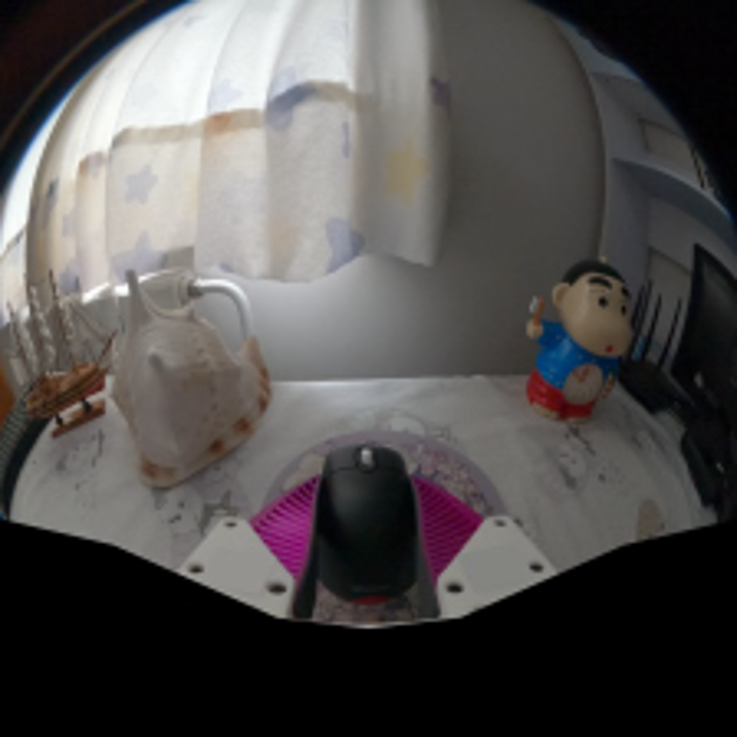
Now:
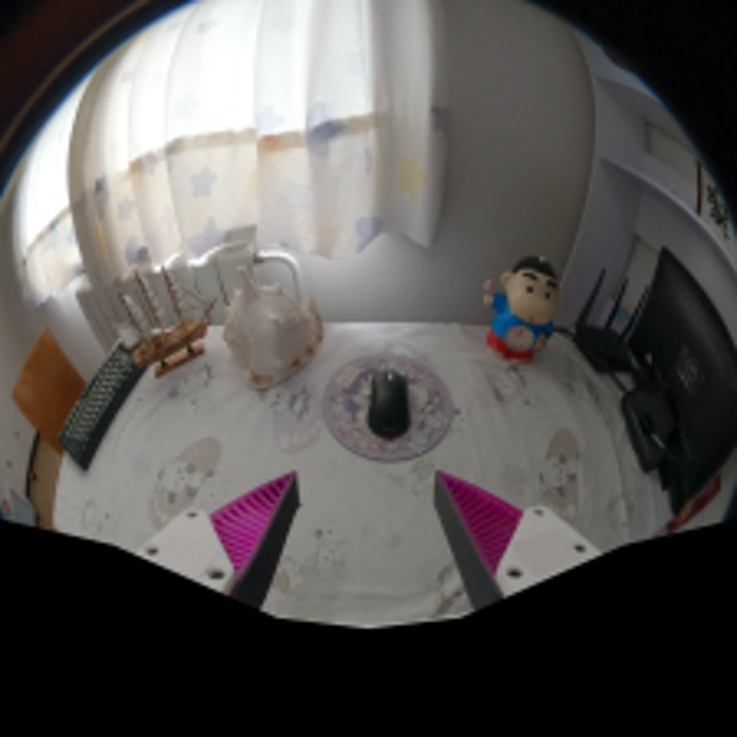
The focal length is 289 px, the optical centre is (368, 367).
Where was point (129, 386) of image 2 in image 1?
[31, 440]
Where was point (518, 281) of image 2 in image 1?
[582, 293]
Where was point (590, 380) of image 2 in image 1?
[649, 425]
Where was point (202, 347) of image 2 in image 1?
[102, 404]
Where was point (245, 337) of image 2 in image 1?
[126, 391]
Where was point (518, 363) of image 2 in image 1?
[577, 423]
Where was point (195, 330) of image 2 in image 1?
[88, 377]
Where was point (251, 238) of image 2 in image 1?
[190, 262]
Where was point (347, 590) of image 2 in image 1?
out of view
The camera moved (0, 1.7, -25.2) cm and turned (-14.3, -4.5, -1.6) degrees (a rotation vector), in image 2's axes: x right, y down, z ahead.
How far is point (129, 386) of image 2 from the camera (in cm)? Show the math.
Match in image 1: (31, 440)
Lens distortion: too large to triangulate
Estimated depth ≈ 45.8 cm
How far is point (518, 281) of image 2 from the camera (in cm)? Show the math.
Match in image 1: (582, 293)
Lens distortion: too large to triangulate
Estimated depth ≈ 46.4 cm
